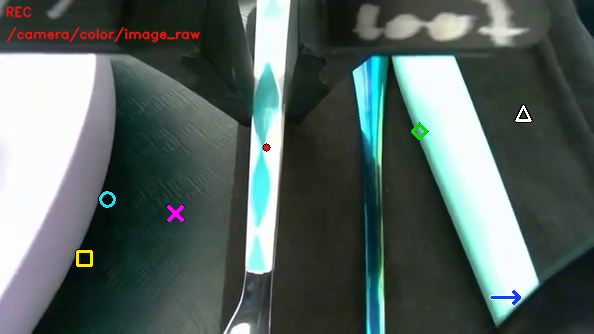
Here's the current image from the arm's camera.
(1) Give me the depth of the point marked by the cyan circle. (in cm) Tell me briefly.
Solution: Estimated at 11.2 centimeters.
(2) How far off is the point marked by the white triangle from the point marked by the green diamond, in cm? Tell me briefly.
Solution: Somewhere around 3.4 centimeters.
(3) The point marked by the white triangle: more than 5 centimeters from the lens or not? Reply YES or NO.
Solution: YES
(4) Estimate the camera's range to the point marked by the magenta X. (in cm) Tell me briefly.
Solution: Depth: 10.5 centimeters.
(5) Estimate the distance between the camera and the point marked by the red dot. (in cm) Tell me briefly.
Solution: About 9.9 centimeters from the camera.
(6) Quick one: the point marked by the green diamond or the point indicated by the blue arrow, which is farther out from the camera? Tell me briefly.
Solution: The point marked by the green diamond, by depth.
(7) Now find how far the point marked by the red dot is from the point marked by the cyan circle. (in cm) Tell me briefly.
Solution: ~6.5 centimeters
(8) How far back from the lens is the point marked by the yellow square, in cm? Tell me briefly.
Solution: It's about 10.4 centimeters away.
